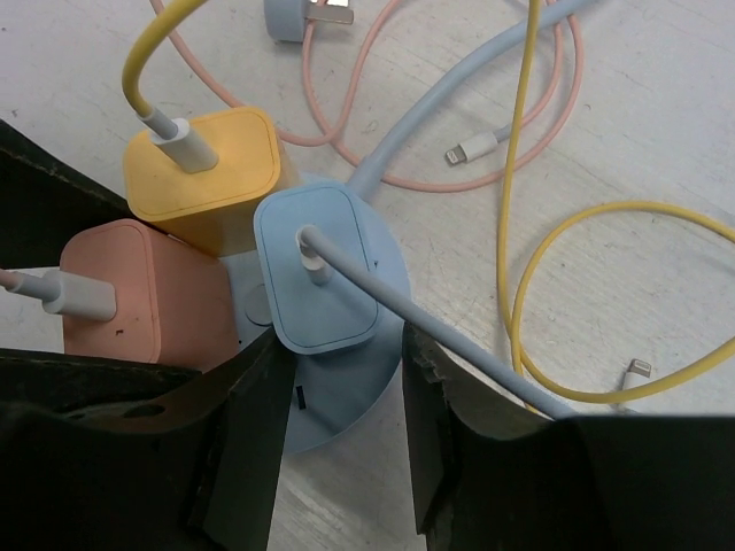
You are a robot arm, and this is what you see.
Estimate the camera's range to the spot at column 450, row 208. [m] roughly 0.179 metres
Guess how far the spot at column 304, row 131 is from the lens. [m] roughly 0.191 metres
In this photo, does the spot at column 409, row 78 lie less than 0.1 metres from the point the shot was taken from? Answer yes or no. no
Check which of the spot at column 480, row 526 and the spot at column 317, row 436 is farther from the camera. the spot at column 317, row 436
